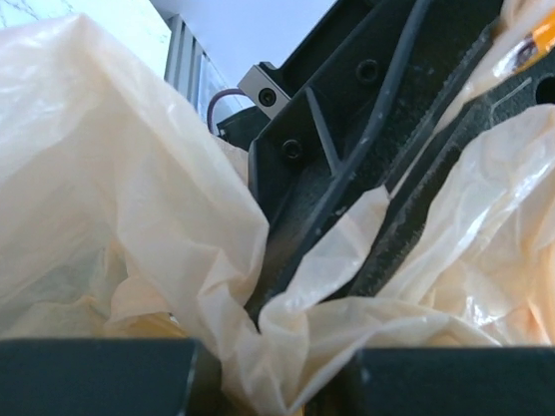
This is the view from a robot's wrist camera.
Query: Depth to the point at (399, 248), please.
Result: 64 millimetres
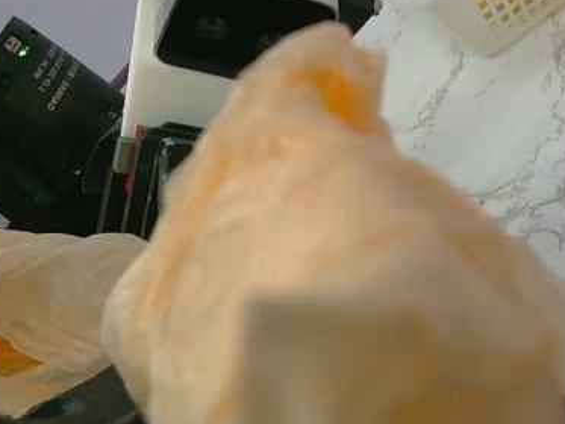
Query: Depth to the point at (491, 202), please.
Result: 420 millimetres
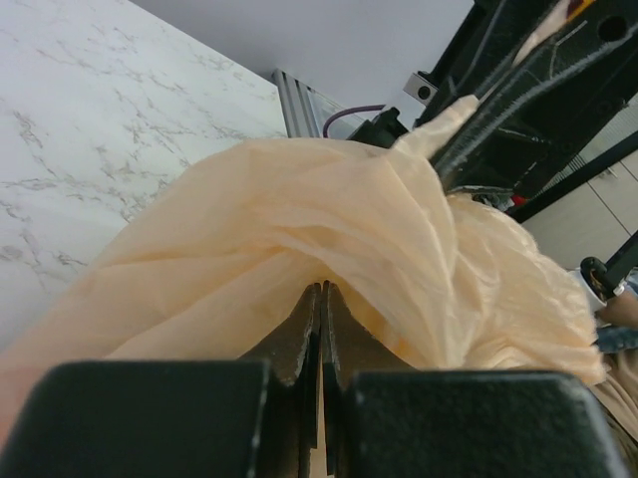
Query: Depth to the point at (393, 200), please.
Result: 103 millimetres
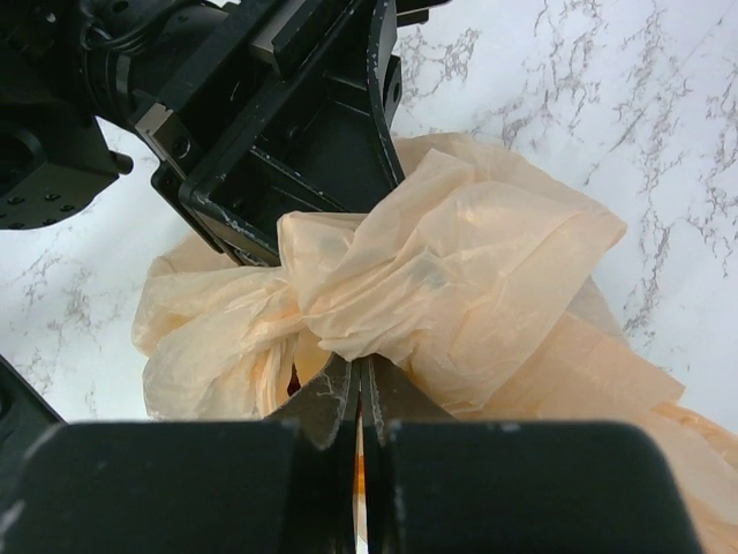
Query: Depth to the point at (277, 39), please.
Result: 134 millimetres
